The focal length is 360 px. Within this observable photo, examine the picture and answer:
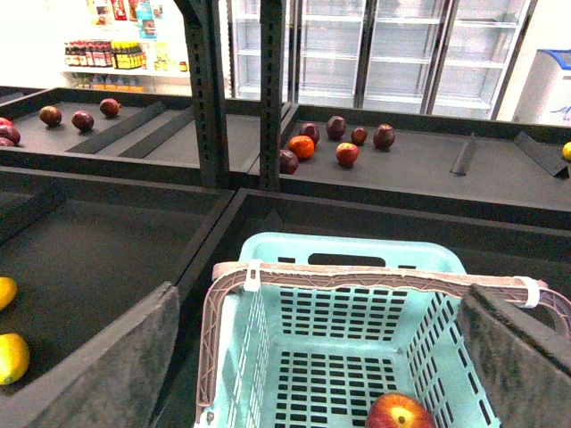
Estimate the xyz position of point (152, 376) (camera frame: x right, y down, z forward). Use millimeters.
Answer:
(-32, 38, 84)

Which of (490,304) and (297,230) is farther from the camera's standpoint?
(297,230)

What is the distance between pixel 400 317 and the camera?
515mm

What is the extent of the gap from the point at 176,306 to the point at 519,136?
166.2 cm

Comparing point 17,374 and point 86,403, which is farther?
point 17,374

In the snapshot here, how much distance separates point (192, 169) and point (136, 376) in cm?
94.1

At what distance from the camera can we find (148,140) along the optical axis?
133.1 cm

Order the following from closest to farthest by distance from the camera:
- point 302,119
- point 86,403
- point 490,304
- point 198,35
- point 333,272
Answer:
point 86,403 → point 490,304 → point 333,272 → point 198,35 → point 302,119

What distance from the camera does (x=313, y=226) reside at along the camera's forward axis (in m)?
0.87

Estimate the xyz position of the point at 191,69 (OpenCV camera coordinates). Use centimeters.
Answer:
(-19.8, -31.4, 74.9)

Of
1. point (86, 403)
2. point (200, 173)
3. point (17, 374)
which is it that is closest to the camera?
point (86, 403)

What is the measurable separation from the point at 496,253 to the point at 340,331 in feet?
1.52

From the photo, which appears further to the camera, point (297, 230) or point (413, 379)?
point (297, 230)

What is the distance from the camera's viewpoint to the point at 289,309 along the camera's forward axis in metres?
0.56

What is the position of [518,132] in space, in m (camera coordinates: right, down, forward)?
(0.943, -0.348, 1.423)

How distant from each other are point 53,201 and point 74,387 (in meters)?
1.06

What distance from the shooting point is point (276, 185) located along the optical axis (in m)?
0.87

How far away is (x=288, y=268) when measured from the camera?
0.28 meters

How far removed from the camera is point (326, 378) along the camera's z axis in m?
0.53

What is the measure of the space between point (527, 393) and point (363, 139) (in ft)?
4.49

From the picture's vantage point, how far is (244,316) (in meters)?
0.40

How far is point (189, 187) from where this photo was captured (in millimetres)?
908

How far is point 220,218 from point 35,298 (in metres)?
0.38
